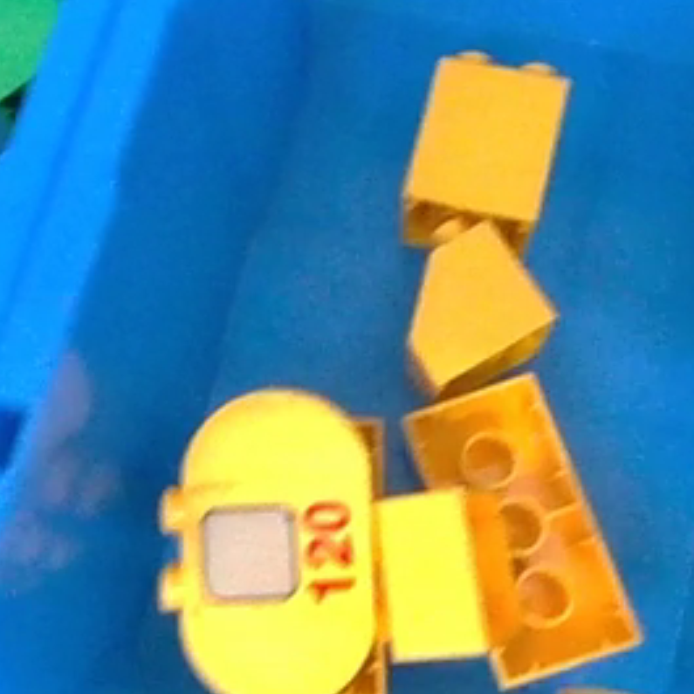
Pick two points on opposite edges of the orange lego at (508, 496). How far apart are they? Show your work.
Real size ≈ 6.4 cm
Opposite edges: (470, 394), (573, 666)
Size in pixels = sqrt((573 - 470)^2 + (666 - 394)^2) = 291 px
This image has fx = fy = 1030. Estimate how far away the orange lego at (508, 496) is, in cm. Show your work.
Depth = focal length * real size / size in pixels = 1030 * 6.4 / 291 = 22.7 cm
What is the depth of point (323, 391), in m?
0.27
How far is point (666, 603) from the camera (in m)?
0.24
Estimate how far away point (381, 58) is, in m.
0.29
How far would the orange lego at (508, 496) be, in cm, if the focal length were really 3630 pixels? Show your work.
Depth = focal length * real size / size in pixels = 3630 * 6.4 / 291 = 79.8 cm
